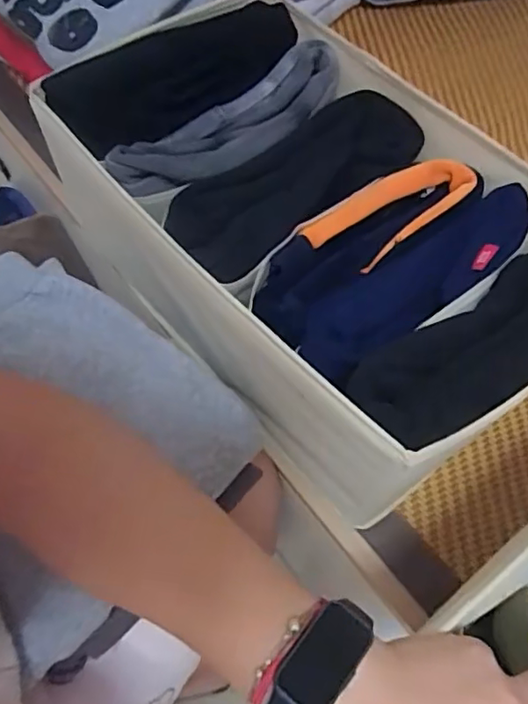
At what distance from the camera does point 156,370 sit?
0.417 metres

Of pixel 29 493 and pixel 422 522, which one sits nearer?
pixel 29 493

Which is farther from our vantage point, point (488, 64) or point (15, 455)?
point (488, 64)

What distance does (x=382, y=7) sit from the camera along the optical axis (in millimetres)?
827

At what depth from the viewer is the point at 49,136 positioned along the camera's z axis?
47.1 cm

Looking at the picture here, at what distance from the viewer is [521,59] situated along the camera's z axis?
2.667ft

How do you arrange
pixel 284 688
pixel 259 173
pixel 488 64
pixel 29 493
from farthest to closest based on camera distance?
pixel 488 64 > pixel 259 173 > pixel 29 493 > pixel 284 688

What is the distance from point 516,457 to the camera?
0.512 meters

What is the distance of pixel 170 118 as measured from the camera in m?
0.464

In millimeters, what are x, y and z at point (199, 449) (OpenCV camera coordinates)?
(-42, 64, 405)

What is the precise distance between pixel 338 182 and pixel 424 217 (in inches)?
2.98

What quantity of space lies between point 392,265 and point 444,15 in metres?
0.631

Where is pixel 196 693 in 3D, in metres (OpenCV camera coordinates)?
(-0.078, 0.404, 0.738)

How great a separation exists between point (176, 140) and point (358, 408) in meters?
0.273

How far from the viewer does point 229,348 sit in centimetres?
43.1

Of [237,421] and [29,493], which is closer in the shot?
[29,493]

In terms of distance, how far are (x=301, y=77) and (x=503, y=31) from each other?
54.9cm

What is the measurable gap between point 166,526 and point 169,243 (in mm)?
186

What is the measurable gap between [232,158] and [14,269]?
0.187m

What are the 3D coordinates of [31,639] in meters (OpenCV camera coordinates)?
(-0.135, 0.166, 0.365)

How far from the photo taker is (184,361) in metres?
0.427

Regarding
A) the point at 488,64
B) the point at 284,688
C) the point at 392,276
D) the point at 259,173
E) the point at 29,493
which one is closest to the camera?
the point at 284,688

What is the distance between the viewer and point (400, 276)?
0.411 meters
